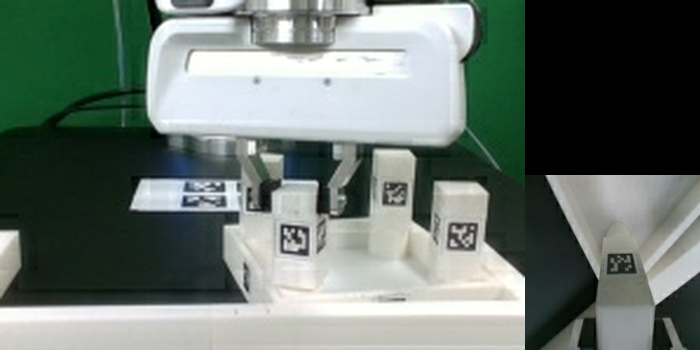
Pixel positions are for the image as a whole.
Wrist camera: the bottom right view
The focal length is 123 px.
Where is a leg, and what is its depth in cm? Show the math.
Pixel: (622, 292)
Edge pixels: (598, 286), (648, 286)
Span in the image = 648 - 598 = 50 px
Physical span ~ 2.7 cm
Depth = focal length * physical span / span in the image = 123 * 2.7 / 50 = 6.6 cm
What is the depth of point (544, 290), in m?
0.164
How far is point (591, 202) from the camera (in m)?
0.137
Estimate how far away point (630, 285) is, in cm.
6.9
